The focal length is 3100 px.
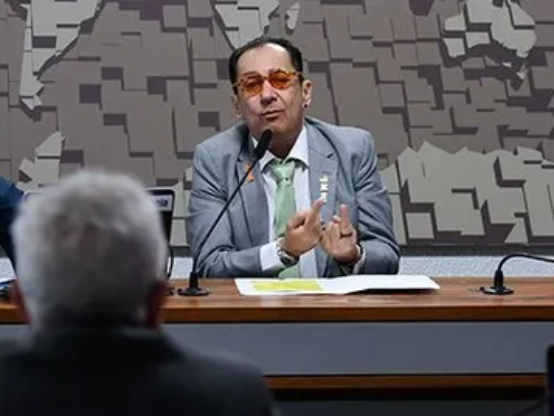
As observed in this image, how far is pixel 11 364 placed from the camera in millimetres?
3202

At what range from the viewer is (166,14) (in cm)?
938

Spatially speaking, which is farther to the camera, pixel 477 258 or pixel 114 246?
pixel 477 258

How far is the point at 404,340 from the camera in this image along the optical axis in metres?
6.52

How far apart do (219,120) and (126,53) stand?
35 centimetres

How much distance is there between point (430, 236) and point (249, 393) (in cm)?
636

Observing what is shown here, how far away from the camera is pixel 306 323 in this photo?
6446mm

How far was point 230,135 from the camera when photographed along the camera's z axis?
8.30 meters

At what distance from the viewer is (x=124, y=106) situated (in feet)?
30.7

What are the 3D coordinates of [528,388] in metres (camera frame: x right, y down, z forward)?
(0.53, 0.38, 6.55)

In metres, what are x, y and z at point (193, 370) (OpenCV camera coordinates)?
(-0.09, 0.17, 3.20)

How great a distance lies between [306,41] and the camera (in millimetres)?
9461

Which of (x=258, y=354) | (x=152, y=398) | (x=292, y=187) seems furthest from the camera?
(x=292, y=187)

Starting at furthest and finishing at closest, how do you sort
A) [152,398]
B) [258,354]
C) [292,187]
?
[292,187] > [258,354] > [152,398]

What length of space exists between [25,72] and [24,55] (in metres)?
0.05

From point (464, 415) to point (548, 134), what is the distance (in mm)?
3144

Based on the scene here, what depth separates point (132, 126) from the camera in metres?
9.37

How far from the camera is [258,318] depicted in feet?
21.0

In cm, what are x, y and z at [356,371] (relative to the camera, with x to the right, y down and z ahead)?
(17, 34, 650)

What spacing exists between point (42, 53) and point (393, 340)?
3.05 m

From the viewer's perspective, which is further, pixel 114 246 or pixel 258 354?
pixel 258 354

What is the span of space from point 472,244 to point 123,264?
6.34 metres

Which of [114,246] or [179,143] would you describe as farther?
[179,143]
